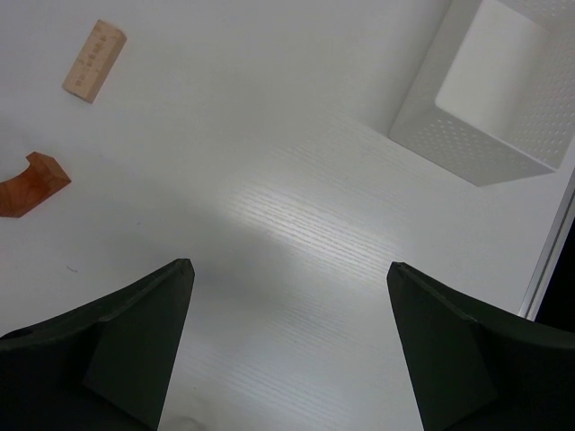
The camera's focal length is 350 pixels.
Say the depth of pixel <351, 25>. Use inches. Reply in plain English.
Somewhere near 14.7 inches.
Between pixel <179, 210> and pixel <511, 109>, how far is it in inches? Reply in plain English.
I'd say 14.8 inches.
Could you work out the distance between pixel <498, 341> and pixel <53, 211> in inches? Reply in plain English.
About 15.1 inches, straight-line.
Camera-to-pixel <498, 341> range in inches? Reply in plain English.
I'd estimate 2.8 inches.
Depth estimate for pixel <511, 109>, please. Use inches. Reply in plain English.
Around 15.3 inches.
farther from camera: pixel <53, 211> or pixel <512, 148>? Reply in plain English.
Farther: pixel <53, 211>
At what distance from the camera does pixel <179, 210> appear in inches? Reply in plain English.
I'd say 13.8 inches.
